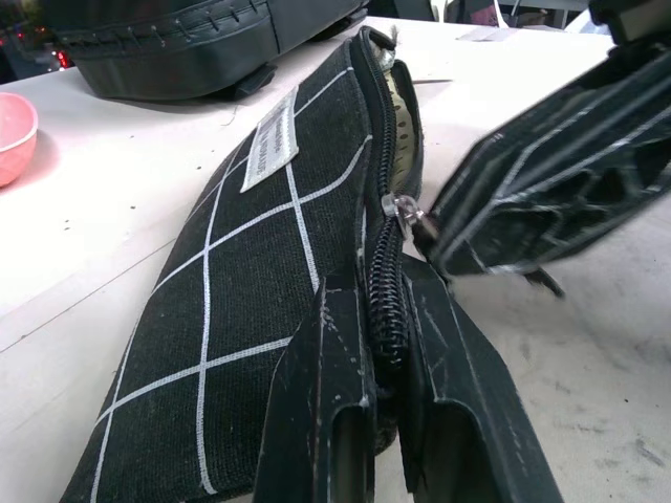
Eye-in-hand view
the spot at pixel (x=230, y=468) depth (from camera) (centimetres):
9.3
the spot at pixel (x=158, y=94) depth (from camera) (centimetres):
36.2
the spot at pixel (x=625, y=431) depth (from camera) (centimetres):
12.2
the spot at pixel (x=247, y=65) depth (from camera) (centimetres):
35.5
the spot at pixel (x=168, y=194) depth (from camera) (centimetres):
25.5
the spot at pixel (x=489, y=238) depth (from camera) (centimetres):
9.9
